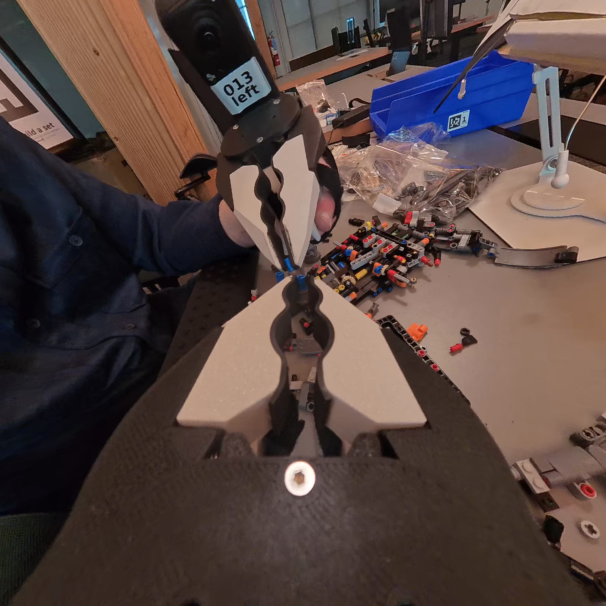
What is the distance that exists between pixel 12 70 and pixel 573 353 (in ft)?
3.706

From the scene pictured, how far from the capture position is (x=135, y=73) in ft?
1.900

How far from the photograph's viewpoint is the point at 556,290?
0.246 meters

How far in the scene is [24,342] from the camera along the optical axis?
0.279m

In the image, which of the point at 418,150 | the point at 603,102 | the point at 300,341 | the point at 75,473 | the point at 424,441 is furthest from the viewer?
the point at 603,102

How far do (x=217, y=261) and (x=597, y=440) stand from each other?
0.438 m

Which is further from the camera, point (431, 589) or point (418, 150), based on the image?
point (418, 150)

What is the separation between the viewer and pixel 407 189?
0.401 m

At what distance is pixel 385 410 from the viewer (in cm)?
6.6

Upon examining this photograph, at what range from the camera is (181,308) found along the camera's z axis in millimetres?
498

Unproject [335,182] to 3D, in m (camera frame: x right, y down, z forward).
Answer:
(0.028, -0.106, 0.223)

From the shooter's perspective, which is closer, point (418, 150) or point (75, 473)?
point (75, 473)

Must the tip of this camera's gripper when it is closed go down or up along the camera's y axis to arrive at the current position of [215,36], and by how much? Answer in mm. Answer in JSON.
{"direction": "up", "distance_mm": 155}

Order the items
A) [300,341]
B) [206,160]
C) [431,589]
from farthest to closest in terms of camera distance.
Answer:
[206,160] → [300,341] → [431,589]

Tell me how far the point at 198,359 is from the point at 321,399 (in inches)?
1.59

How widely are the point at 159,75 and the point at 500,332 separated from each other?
897 millimetres

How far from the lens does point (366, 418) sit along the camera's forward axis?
64mm

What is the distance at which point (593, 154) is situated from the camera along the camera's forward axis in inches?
15.12

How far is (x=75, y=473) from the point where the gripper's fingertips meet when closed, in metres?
0.413

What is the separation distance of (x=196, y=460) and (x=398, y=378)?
0.056 metres

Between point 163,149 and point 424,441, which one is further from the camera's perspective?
point 163,149

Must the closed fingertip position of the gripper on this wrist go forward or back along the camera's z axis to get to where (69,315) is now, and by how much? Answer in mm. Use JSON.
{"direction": "forward", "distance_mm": 172}

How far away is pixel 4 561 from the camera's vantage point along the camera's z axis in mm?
287

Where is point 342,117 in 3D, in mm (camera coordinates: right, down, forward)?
(115, -540, 742)

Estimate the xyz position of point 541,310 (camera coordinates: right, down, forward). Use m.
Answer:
(0.222, 0.007, 0.236)

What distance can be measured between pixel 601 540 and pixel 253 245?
1.335ft

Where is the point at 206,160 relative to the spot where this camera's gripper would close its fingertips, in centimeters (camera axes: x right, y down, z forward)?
(-24.7, -35.0, 49.7)
